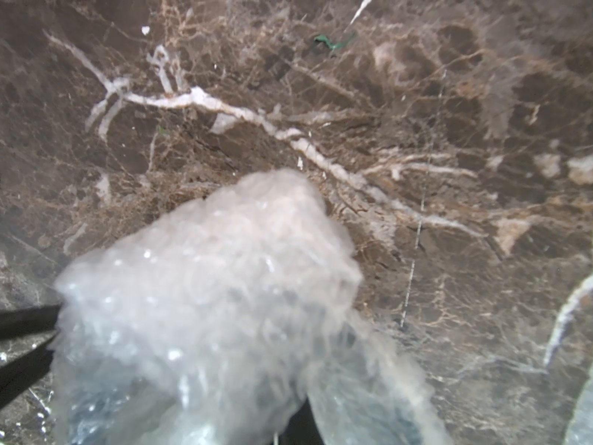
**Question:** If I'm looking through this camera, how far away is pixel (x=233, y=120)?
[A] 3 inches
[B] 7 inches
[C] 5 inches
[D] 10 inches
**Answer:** C

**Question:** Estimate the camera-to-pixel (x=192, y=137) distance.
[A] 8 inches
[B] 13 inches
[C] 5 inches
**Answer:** C

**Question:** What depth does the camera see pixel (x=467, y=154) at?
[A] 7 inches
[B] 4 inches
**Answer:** B

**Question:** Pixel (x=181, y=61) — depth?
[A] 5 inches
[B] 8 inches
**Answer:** A

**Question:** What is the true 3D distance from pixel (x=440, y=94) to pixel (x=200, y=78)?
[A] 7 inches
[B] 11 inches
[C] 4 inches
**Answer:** C

